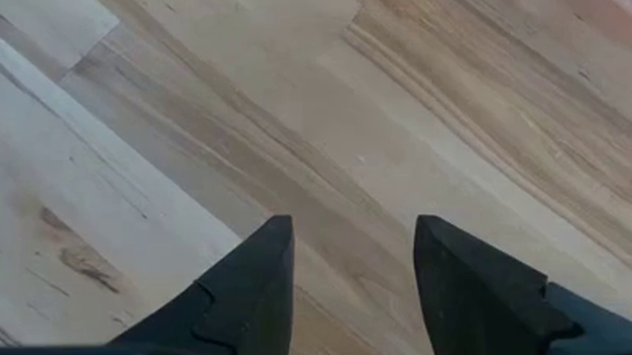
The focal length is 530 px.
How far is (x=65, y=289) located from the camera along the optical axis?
0.227 m

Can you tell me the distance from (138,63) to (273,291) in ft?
0.658

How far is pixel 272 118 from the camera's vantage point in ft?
0.811

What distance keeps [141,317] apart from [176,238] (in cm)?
3.6

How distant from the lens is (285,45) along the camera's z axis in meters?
0.255

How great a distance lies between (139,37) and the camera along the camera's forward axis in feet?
0.824

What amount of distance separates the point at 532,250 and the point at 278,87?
140 millimetres

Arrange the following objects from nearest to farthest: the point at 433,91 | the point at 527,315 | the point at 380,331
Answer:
1. the point at 527,315
2. the point at 380,331
3. the point at 433,91

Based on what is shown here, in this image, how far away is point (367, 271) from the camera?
23.6 centimetres

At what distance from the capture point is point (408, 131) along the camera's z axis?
0.820 ft

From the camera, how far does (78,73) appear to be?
0.246 m

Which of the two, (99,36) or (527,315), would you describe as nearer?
(527,315)

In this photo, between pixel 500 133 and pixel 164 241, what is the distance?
0.540ft

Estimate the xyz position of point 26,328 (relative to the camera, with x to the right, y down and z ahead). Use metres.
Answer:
(-0.122, 0.063, 0.223)

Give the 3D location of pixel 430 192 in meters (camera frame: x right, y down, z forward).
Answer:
(0.053, 0.007, 0.245)

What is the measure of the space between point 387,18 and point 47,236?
0.189 m

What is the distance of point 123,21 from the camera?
0.827 feet

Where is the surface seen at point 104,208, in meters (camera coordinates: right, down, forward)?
(-0.094, 0.014, 0.234)

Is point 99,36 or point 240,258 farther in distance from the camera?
point 99,36

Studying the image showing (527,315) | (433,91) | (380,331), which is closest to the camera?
(527,315)

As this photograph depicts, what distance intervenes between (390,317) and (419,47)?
0.426 ft

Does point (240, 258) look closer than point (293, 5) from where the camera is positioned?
Yes

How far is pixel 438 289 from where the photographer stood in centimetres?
9.2
